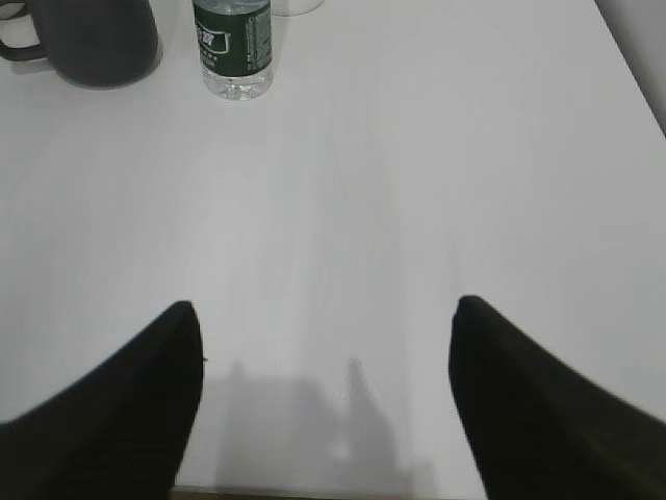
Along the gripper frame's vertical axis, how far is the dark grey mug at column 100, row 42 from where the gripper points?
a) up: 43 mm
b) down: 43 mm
a) up: 43 mm
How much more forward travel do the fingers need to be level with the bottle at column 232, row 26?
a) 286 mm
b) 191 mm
a) 286 mm
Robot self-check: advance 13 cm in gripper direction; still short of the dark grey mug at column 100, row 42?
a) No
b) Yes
b) Yes
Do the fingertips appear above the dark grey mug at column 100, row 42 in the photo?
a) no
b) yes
a) no
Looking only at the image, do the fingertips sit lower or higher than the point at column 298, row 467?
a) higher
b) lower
a) higher
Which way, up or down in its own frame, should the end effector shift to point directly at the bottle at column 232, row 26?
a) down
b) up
b) up
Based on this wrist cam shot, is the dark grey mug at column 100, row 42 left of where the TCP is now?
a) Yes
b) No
a) Yes
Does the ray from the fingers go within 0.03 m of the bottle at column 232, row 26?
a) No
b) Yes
a) No
